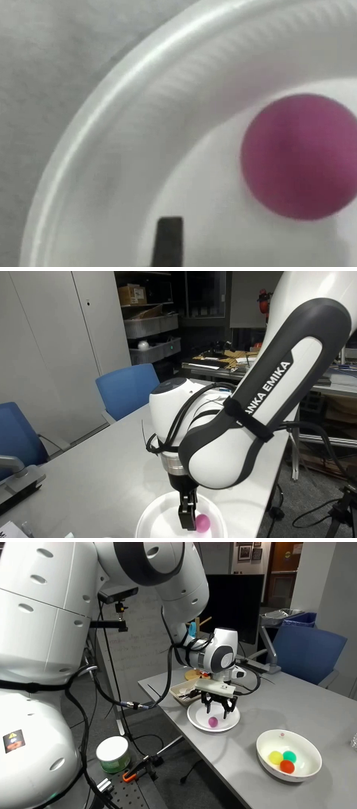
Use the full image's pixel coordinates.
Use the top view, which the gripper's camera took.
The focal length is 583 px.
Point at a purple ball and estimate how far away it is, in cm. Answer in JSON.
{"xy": [306, 156], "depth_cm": 19.1}
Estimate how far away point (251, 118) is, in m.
0.201
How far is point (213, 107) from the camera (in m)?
0.194
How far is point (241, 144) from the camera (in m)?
0.203
